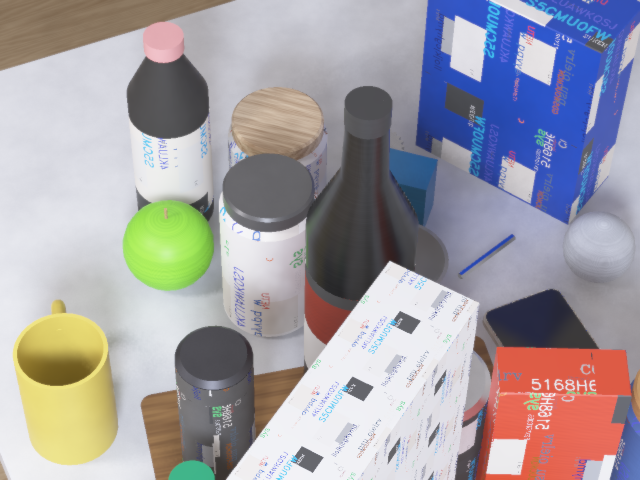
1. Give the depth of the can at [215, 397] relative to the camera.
3.7 feet.
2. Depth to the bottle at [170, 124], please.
4.2 feet.
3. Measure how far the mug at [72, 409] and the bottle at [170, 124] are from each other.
0.8 feet.
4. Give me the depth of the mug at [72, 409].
3.9 feet.
